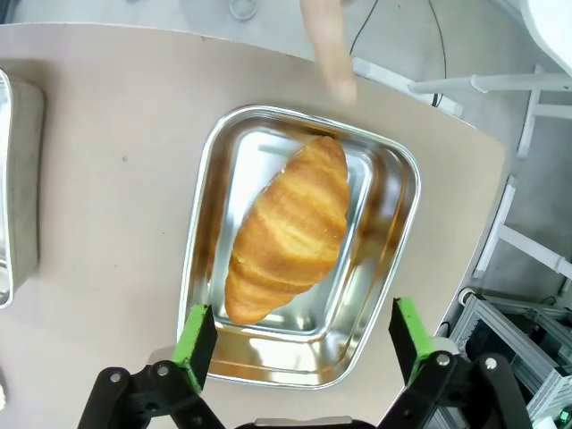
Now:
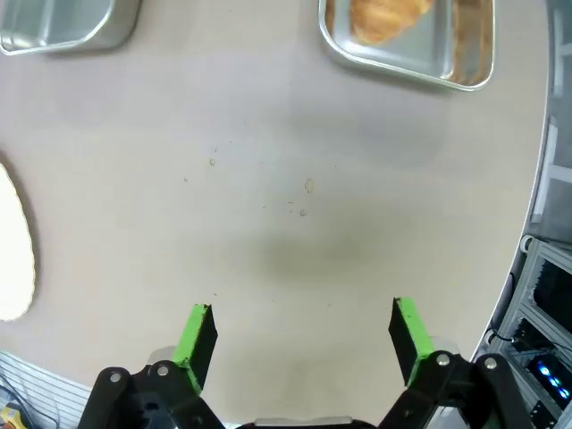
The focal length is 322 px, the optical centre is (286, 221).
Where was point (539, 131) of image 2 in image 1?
hidden
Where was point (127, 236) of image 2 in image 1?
[69, 394]
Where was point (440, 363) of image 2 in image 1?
on the gripper
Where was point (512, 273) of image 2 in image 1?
[447, 322]
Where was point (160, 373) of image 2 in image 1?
on the gripper
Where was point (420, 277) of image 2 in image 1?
out of view
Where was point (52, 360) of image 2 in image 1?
out of view
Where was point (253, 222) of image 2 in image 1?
hidden
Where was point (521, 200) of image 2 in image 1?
[384, 399]
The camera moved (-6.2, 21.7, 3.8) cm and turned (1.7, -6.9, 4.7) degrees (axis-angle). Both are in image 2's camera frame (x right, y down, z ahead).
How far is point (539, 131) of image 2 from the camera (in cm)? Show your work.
Match in image 1: hidden, so can't triangulate
Estimated depth ≈ 23.2 cm
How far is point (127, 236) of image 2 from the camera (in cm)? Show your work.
Match in image 1: (69, 394)
Lens distortion: too large to triangulate
Estimated depth ≈ 25.9 cm
